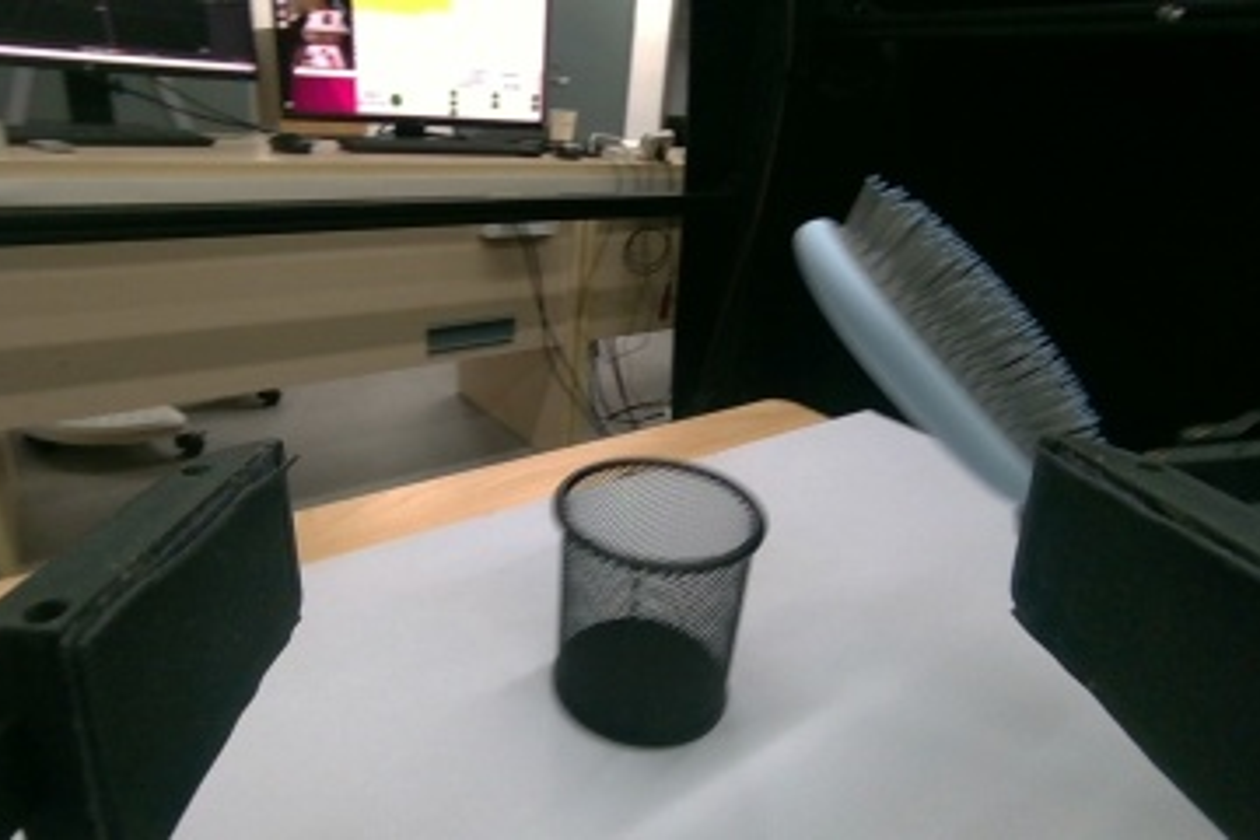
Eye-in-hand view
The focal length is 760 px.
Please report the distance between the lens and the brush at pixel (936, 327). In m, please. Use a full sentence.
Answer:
In camera coordinates, the brush at pixel (936, 327) has a depth of 0.231 m.
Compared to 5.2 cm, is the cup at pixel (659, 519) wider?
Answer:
yes
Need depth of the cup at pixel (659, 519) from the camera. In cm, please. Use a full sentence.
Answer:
From the lens, the cup at pixel (659, 519) is about 35.9 cm away.
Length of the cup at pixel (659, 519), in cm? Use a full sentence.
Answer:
Judging from the image, the cup at pixel (659, 519) is about 12.4 cm long.
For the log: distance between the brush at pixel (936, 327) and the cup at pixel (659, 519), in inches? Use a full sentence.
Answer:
The brush at pixel (936, 327) and the cup at pixel (659, 519) are 6.5 in apart.
